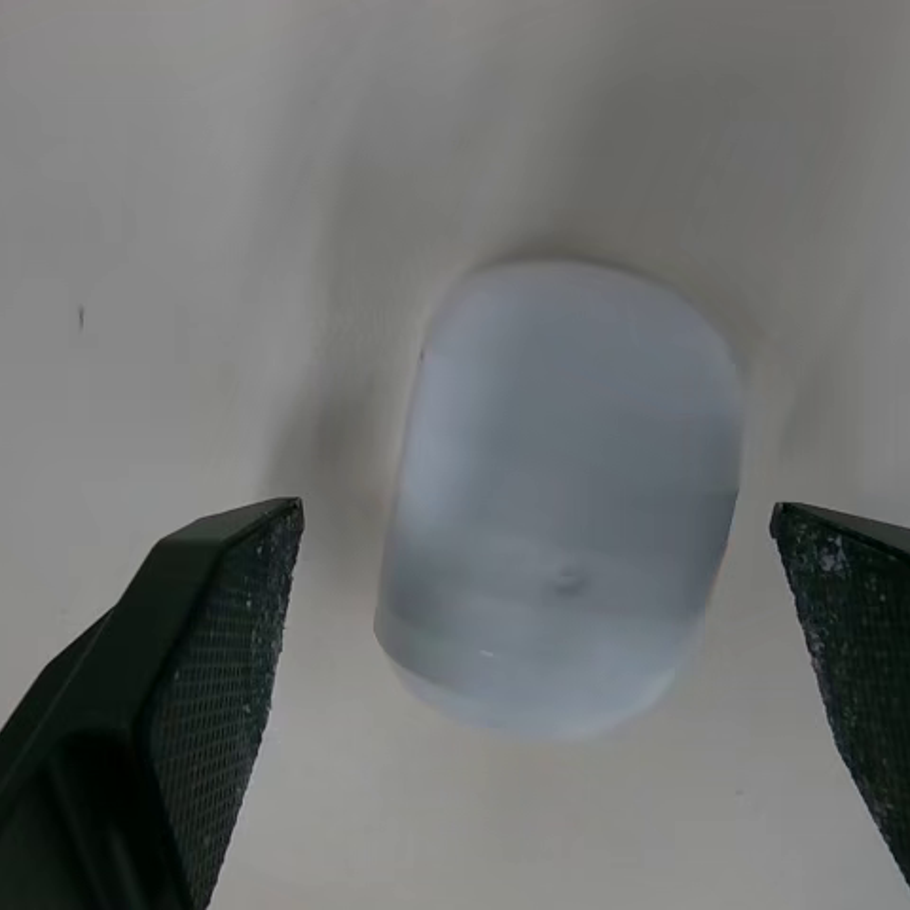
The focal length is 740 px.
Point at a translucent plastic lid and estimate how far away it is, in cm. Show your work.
Pixel: (564, 497)
Opposite edges: (526, 732), (603, 266)
Apparent size = √((603 − 526)² + (732 − 266)²) = 472 px
Actual size ≈ 6.0 cm
Depth = focal length × actual size ÷ apparent size = 740 × 6.0 ÷ 472 = 9.4 cm
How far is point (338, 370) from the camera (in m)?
0.107
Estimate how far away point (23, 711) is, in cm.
6.1
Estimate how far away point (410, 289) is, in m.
0.103
